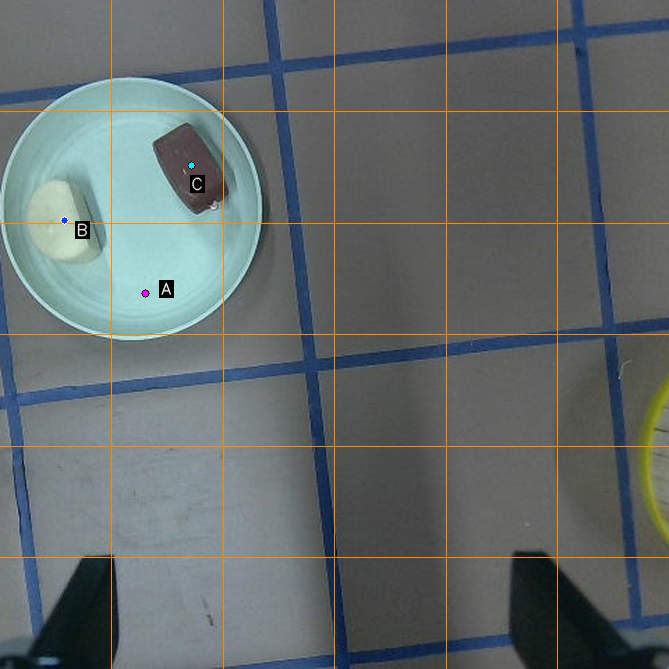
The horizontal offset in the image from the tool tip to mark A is 10.3cm left.
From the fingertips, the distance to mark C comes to 36.5cm.
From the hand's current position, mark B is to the left.
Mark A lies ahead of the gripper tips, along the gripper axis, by 36.1cm.
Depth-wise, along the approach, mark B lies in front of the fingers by 33.1cm.
